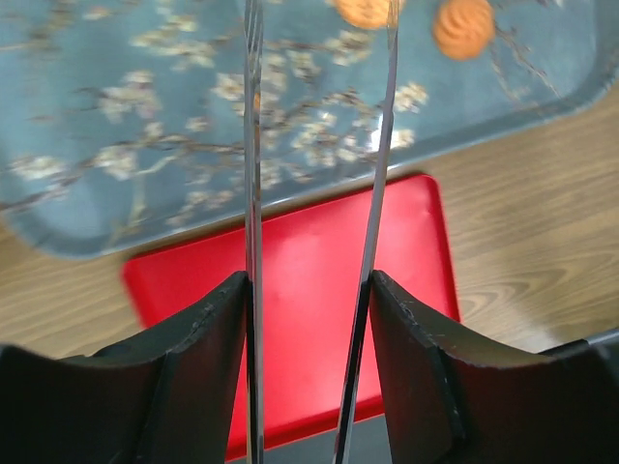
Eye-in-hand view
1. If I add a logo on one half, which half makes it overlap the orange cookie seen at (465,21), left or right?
right
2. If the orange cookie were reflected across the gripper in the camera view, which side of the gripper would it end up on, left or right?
left
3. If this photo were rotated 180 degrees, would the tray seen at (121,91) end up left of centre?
no
